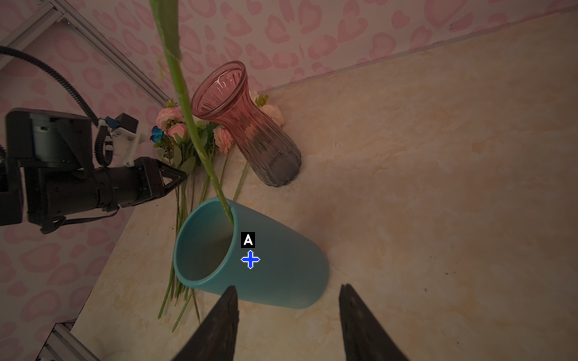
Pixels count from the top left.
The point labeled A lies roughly 79 mm from the fingertips.
